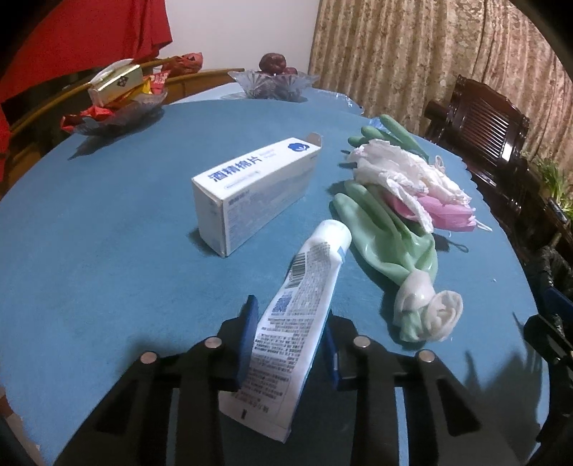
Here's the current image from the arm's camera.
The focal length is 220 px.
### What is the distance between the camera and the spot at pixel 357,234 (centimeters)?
~16.3 cm

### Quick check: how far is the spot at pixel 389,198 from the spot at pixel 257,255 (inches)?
~4.5 in

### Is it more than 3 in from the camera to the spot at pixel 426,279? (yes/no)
Yes

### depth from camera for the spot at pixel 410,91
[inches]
~55.3 in

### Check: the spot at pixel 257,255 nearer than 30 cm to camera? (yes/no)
Yes

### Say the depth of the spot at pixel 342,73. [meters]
~1.690 m

